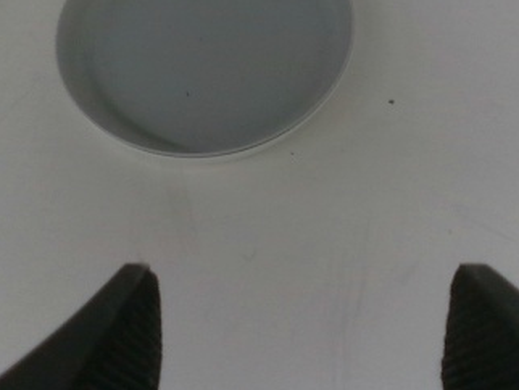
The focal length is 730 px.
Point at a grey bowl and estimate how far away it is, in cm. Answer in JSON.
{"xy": [205, 36], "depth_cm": 46.5}
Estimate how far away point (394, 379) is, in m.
0.351
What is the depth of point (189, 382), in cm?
36.1
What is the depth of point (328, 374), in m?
0.356
